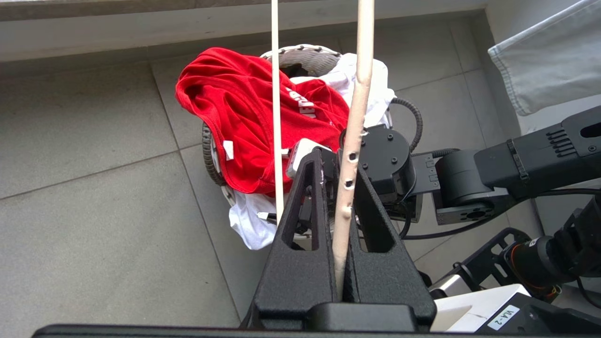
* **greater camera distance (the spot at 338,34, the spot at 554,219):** The spot at 554,219.
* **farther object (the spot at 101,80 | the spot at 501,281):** The spot at 101,80.
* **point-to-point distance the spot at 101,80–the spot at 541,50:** 100.3 centimetres.
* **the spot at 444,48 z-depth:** 125.9 centimetres.
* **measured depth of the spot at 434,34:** 123.3 centimetres.
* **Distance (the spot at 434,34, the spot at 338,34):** 50.0 centimetres.
